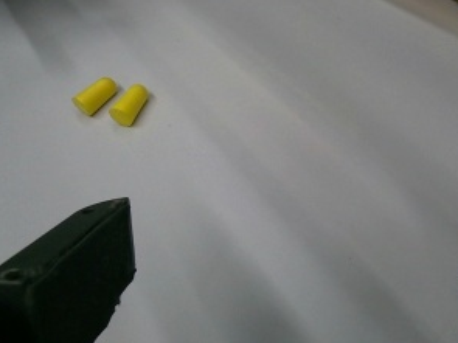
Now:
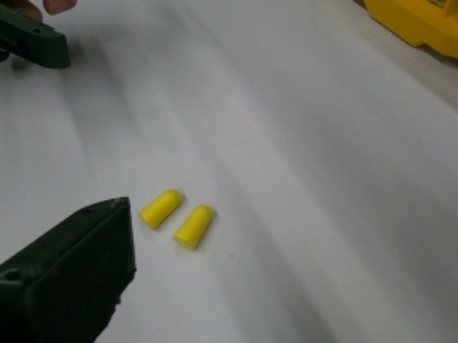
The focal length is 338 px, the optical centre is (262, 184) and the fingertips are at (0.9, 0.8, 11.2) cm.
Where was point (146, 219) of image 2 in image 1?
[82, 102]
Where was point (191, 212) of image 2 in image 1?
[127, 90]
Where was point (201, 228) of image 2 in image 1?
[137, 104]
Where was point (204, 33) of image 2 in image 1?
out of view
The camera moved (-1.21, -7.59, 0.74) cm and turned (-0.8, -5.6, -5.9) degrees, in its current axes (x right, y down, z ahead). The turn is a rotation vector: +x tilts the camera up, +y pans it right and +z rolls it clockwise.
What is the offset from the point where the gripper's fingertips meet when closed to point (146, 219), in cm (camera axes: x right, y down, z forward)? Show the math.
Match in image 1: (82, 102)
Lens distortion: small
With the camera's turn undone = (82, 102) rotated by (0.8, 5.6, 5.9) degrees = (131, 85)
Disparity in y = 85 - 219 = -134 px
Pixels from centre = 85 - 184 = -99 px
Depth = (focal length × move down - pixels from centre × move ahead) / disparity = (338 × (-7.59) - (-99) × 0.74) / (-134) = (-2565.42 - (-73.26)) / (-134) = -2492.16 / (-134) = 18.6 cm
Right of the camera = (x - centre x) × depth / focal length = (146 - 262) × 18.6 / 338 = -6.4 cm
Down from the camera = (y - centre y) × depth / focal length = (219 - 184) × 18.6 / 338 = 1.9 cm
From the fingertips = (right, down, depth) - fingertips = (-6.4, 1.9, 18.6) - (0.9, 0.8, 11.2) = (-7.3, 1.1, 7.4) cm
Between the fingers? no
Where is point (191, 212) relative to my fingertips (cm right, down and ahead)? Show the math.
Match in image 1: (127, 90)
Lens distortion: small
With the camera's turn undone = (127, 90) rotated by (0.8, 5.6, 5.9) degrees = (174, 77)
Disparity in y = 77 - 212 = -135 px
Pixels from centre = 77 - 184 = -107 px
Depth = (focal length × move down - pixels from centre × move ahead) / disparity = (338 × (-7.59) - (-107) × 0.74) / (-135) = (-2565.42 - (-79.18)) / (-135) = -2486.24 / (-135) = 18.4 cm
Right of the camera = (x - centre x) × depth / focal length = (191 - 262) × 18.4 / 338 = -3.9 cm
Down from the camera = (y - centre y) × depth / focal length = (212 - 184) × 18.4 / 338 = 1.5 cm
From the fingertips = (right, down, depth) - fingertips = (-3.9, 1.5, 18.4) - (0.9, 0.8, 11.2) = (-4.8, 0.7, 7.2) cm
Between the fingers? no
